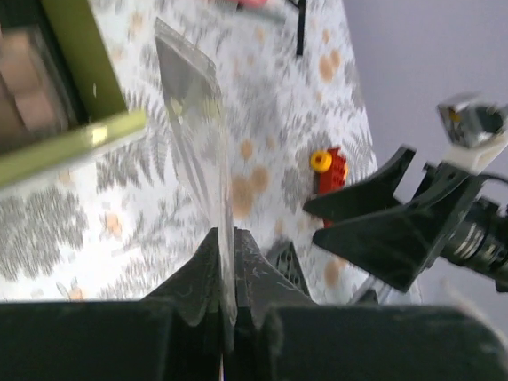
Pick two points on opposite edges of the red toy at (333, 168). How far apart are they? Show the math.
True span ≈ 4.5 cm
Opposite edges: (317, 173), (347, 165)
Span in the image = √((347 - 317)² + (173 - 165)²) = 31 px
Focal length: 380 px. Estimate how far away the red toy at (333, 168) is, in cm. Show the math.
Distance = focal length · true span / span in the image = 380 · 4.5 / 31 = 55.2 cm
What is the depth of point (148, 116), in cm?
33.7
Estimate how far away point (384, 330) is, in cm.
3.2
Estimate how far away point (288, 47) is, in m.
0.505
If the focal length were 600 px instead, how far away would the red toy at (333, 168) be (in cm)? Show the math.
Distance = focal length · true span / span in the image = 600 · 4.5 / 31 = 87.1 cm
